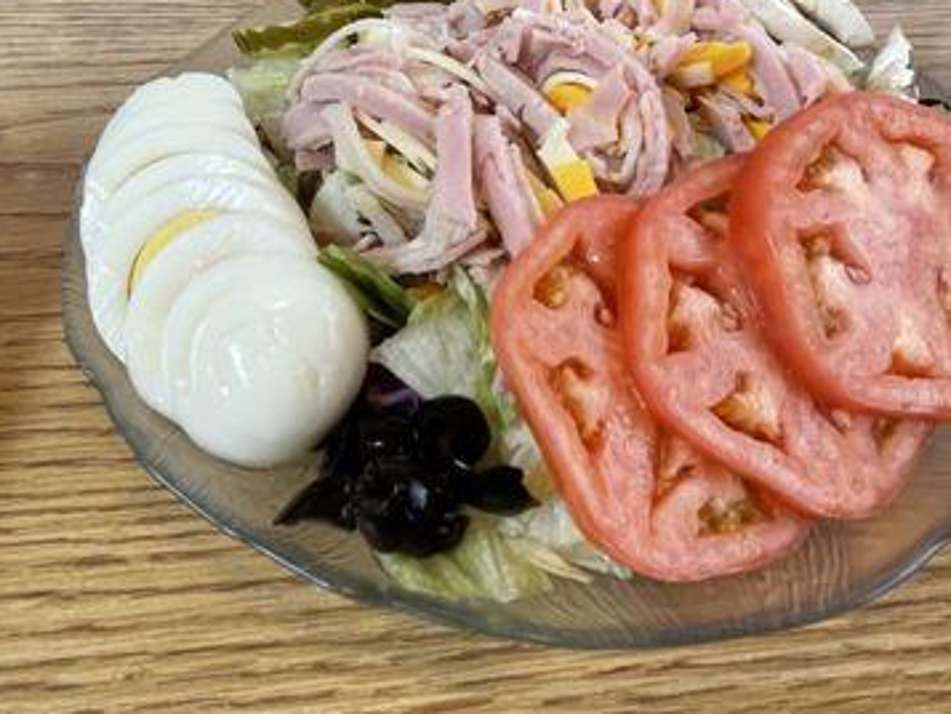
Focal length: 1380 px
Query: In terms of distance from the camera, by what margin does the sliced hard boiled egg located at <153, 222> exceed the clear glass plate located at <630, 608>? Report lengths in millimetres. Return JSON.
Result: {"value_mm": 64}
Query: Could you estimate how far the surface at <347, 89> is from the camera? Report lengths in millimetres. Return JSON.
Result: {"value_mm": 412}
Query: How far is the tomato slice located at <614, 419> from me, looking through this camera? Report lengths in millimetres. Return JSON.
Result: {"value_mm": 326}
Query: Do you think the surface at <81, 27> or the surface at <888, 217> is closer to the camera? Return JSON.
Result: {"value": "surface at <888, 217>"}
Query: Let me check the distance from the sliced tomato stack located at <765, 334> to the sliced hard boiled egg located at <153, 222>. Report lengths in millimetres. Return JSON.
Result: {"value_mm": 165}
Query: Camera distance of the sliced tomato stack located at <765, 334>? Report lengths in millimetres. Return JSON.
Result: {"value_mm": 343}
Query: If you stretched a string from the clear glass plate located at <630, 608> straight to the tomato slice located at <614, 419>, how long would it be? Report lengths in millimetres. Return JSON.
Result: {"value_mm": 43}
